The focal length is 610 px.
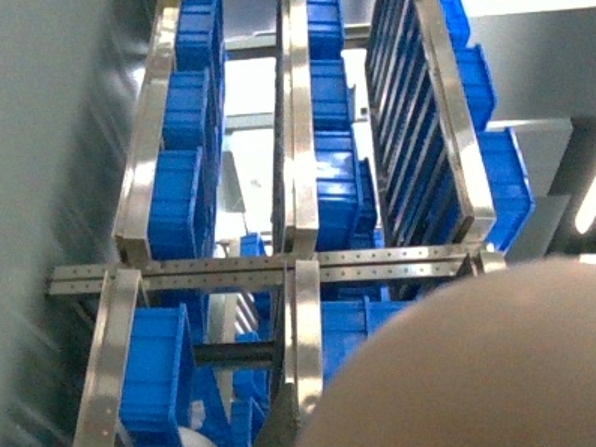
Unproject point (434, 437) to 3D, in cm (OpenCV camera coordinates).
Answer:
(1.5, 2.3, 6.3)

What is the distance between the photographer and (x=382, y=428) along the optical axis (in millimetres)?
68

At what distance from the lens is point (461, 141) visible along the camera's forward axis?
6.813 ft

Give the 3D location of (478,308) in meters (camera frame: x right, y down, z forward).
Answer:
(0.022, 0.010, 0.072)

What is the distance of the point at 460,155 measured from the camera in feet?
6.686

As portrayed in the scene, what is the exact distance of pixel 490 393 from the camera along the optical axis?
0.064 m

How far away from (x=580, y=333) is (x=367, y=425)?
0.026 metres

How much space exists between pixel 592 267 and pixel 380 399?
0.099 feet

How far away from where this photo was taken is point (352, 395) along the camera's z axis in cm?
7.5

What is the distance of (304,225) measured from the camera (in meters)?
1.921

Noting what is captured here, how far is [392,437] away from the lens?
2.60 inches

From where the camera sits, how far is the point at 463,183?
1971 mm

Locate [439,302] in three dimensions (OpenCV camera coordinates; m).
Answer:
(0.018, 0.010, 0.078)

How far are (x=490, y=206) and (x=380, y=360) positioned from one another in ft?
6.336

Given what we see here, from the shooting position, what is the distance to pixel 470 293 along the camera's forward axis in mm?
75
